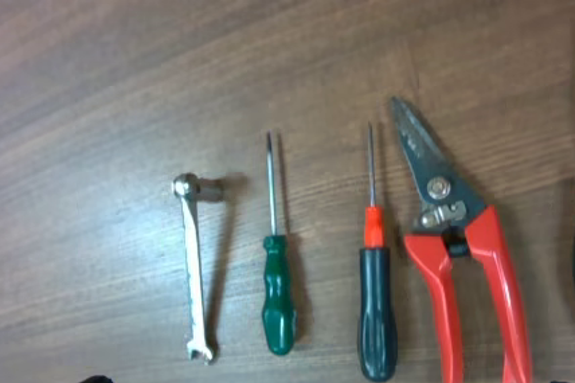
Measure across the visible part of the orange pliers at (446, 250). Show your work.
True size ~ 4.7 cm
Opposite edges: (412, 259), (503, 237)
Size in pixels = sqrt((503 - 412)**2 + (259 - 237)**2) = 94 px
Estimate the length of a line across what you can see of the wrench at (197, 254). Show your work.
True size ~ 12.0 cm
Opposite edges: (197, 176), (197, 355)
Size in pixels = 355 - 176 = 179 px
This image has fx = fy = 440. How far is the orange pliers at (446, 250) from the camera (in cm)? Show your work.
Depth = focal length * true size / size in pixels = 440 * 4.7 / 94 = 22.0 cm
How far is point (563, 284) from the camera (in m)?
0.23
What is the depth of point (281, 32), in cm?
27.6
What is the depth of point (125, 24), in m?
0.32
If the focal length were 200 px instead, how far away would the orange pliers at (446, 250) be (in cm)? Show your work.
Depth = focal length * true size / size in pixels = 200 * 4.7 / 94 = 10.0 cm
